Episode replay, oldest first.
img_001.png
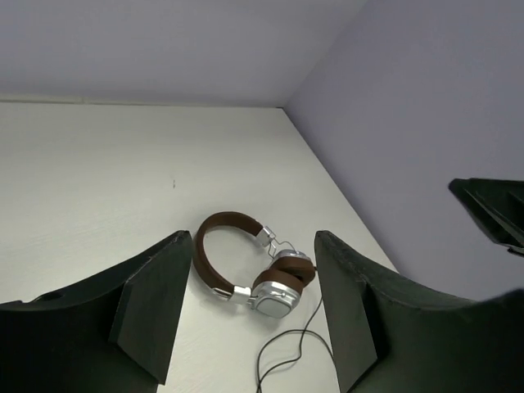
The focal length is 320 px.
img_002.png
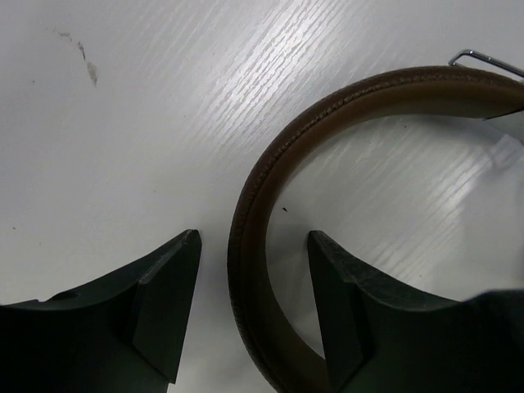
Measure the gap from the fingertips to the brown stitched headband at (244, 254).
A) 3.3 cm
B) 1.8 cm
A

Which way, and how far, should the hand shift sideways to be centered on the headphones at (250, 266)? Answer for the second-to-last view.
1.8 cm to the left

